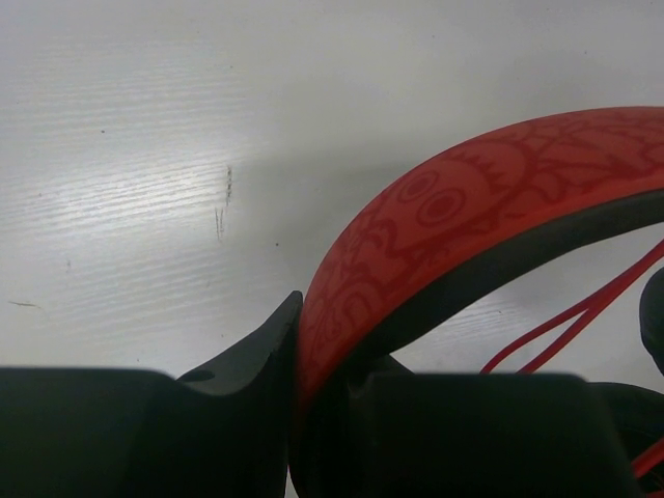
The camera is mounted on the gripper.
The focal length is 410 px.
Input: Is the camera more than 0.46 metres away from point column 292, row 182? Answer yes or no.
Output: no
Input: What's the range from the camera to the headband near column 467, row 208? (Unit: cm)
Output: 6.7 centimetres
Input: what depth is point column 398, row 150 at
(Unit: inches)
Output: 11.2 inches
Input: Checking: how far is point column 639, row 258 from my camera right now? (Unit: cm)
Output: 34.1 centimetres
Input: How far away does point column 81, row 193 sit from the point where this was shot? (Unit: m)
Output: 0.248 metres
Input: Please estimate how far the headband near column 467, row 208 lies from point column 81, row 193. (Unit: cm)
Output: 25.4 centimetres
